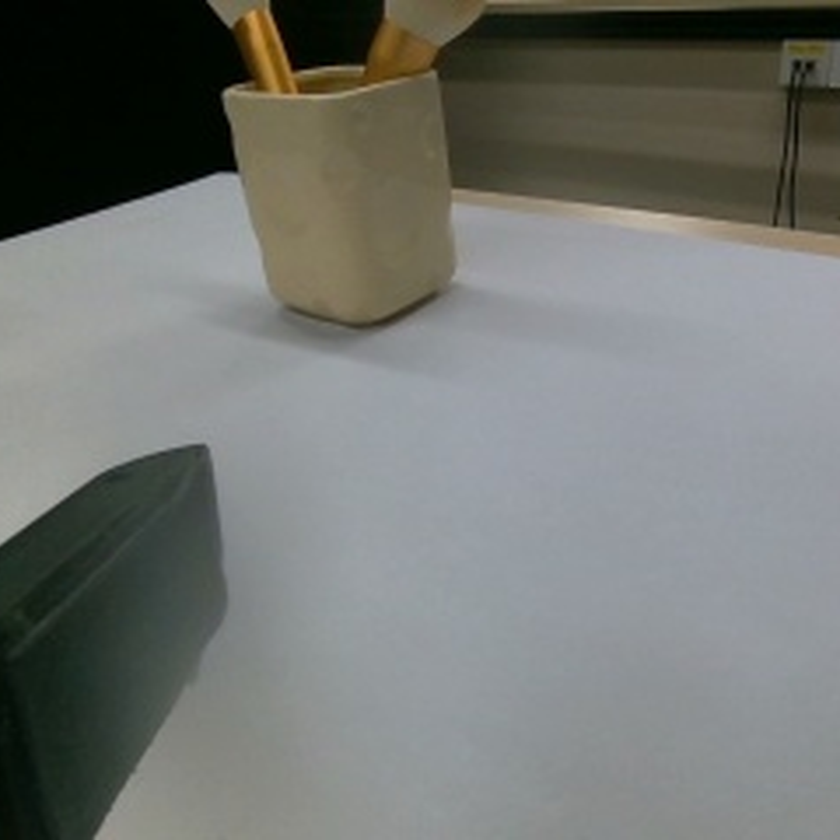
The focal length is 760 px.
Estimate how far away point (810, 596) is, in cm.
20.6
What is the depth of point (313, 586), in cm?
22.2
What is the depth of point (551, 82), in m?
1.568
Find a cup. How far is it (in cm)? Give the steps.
Location: (344, 194)
Endpoints: (251, 216), (446, 174)
Size in the image = √((446 − 251)² + (216 − 174)²) = 199 px
Actual size ≈ 9.5 cm
Distance = focal length × actual size ÷ size in the image = 760 × 9.5 ÷ 199 = 36.3 cm
